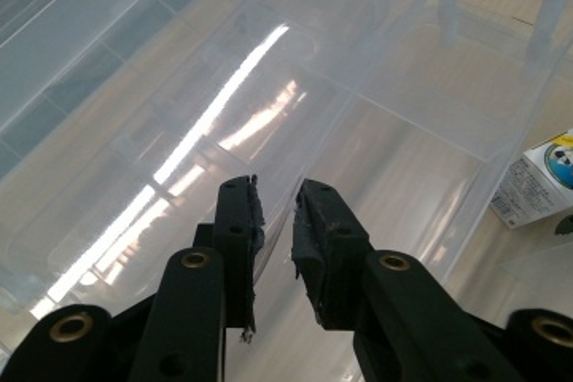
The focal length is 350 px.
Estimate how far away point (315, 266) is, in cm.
8.2
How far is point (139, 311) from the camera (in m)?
0.07
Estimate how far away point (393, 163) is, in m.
0.32
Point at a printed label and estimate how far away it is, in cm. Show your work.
Pixel: (541, 180)
Endpoints: (529, 149), (557, 212)
Span in the image = √((557 - 529)² + (212 - 149)²) = 69 px
True span ≈ 4.6 cm
Depth = focal length × true span / span in the image = 350 × 4.6 / 69 = 23.3 cm
